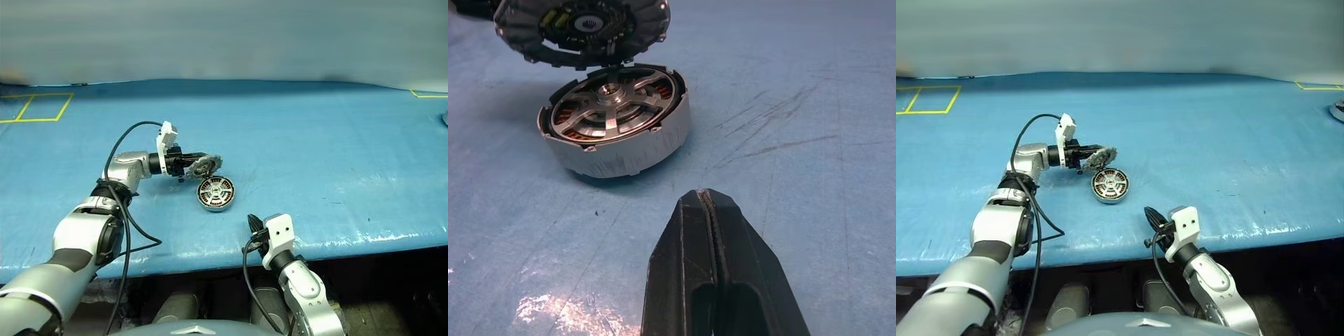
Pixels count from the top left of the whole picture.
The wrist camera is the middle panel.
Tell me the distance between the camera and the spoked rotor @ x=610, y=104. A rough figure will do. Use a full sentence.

Looking through the camera, the spoked rotor @ x=610, y=104 is about 17cm away.

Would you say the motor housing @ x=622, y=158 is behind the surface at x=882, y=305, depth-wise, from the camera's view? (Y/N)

Y.

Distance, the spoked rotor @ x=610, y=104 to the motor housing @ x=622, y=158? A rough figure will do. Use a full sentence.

The distance separating the spoked rotor @ x=610, y=104 and the motor housing @ x=622, y=158 is roughly 4cm.

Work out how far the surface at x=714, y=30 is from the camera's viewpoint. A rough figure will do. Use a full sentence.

From the lens, the surface at x=714, y=30 is about 33cm away.

